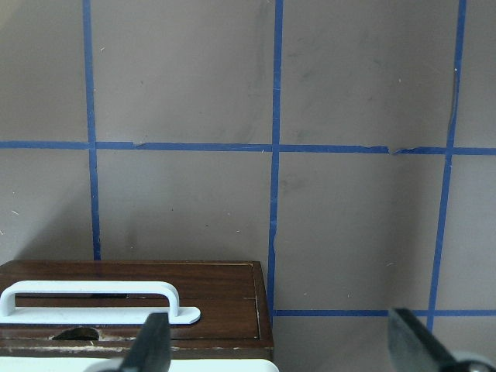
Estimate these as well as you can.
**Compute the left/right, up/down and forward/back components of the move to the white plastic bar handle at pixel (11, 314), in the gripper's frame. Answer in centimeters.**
24 to the left / 8 down / 17 forward

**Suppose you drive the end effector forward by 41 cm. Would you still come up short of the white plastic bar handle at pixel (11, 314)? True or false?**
False.

